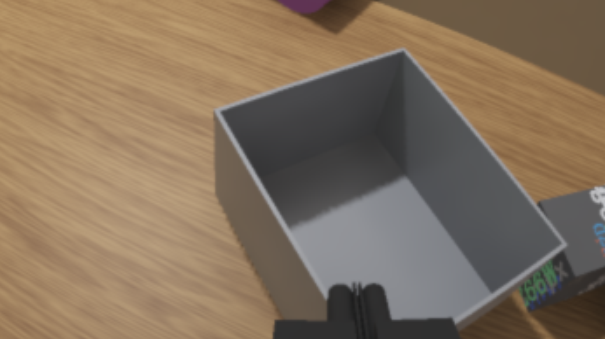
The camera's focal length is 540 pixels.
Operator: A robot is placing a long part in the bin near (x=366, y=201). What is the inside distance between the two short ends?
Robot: About 102mm.
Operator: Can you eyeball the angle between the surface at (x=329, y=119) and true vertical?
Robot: About 0 deg.
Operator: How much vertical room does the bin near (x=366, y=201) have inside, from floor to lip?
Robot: About 57mm.
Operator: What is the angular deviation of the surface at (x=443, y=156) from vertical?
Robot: About 0 deg.
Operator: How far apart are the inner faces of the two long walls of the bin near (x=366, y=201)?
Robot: About 83mm.
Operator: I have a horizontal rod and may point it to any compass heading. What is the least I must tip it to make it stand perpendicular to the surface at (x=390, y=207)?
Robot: About 90 deg.
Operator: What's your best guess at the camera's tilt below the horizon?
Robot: About 55 deg.
